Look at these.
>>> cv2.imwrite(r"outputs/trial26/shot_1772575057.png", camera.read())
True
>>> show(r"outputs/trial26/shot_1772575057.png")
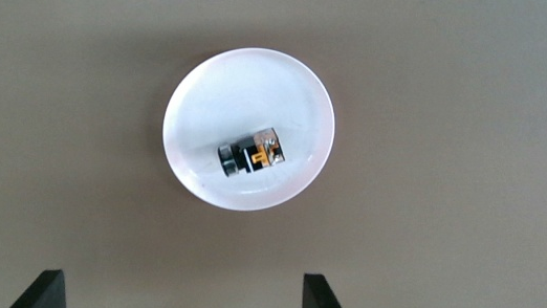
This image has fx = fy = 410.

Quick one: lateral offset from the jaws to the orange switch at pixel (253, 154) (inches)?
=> 2.1 in right, roughly.
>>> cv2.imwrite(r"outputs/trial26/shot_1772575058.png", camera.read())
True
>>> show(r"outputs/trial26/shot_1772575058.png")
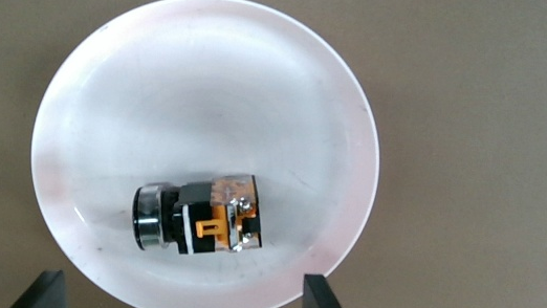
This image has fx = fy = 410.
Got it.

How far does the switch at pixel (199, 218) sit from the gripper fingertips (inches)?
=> I estimate 1.8 in.
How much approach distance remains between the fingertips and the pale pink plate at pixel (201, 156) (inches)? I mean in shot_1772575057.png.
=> Around 11.7 in forward.
